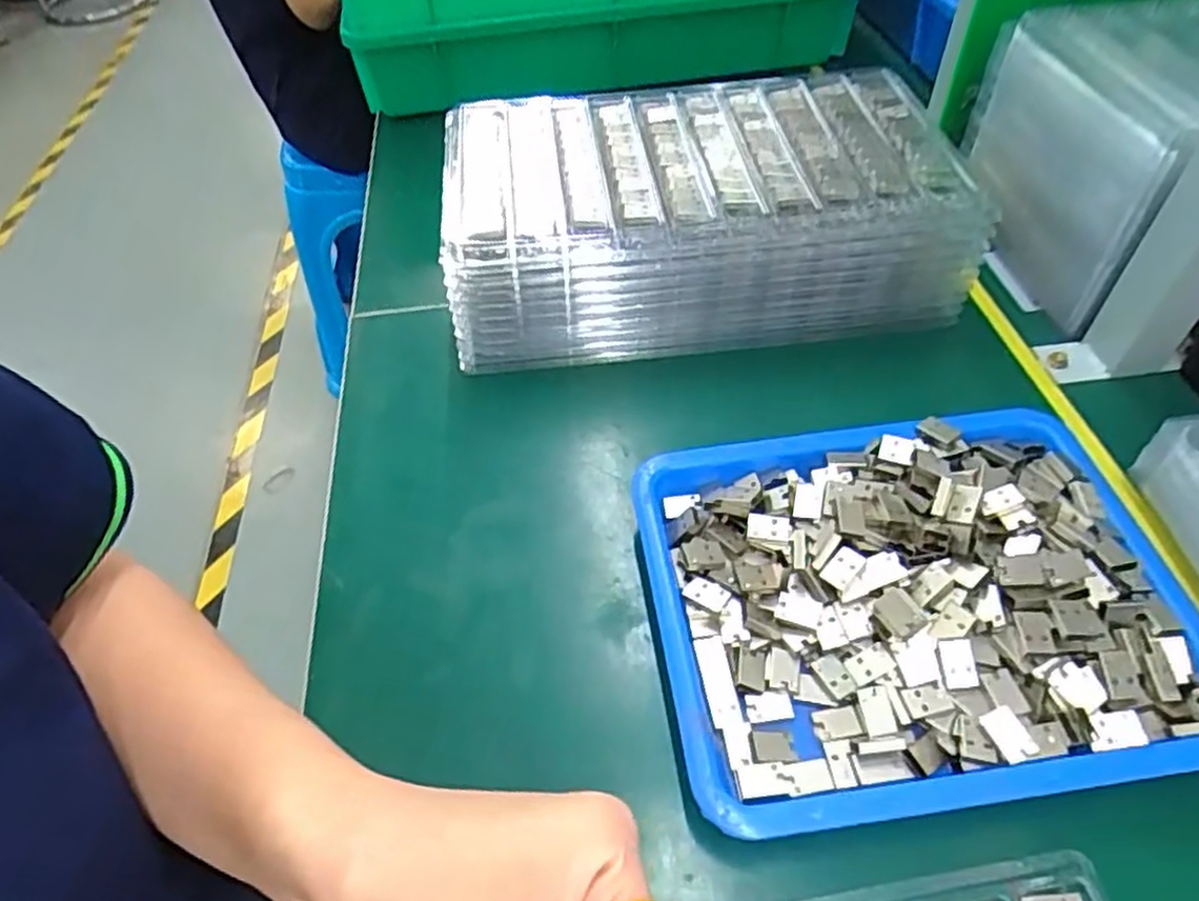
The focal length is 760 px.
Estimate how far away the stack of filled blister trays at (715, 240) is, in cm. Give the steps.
Edges: (439, 240), (985, 193)
Real size: about 34.6 cm
Size in pixels = sqrt((985 - 439)^2 + (240 - 193)^2) = 548 px
Distance = focal length * real size / size in pixels = 760 * 34.6 / 548 = 48.0 cm
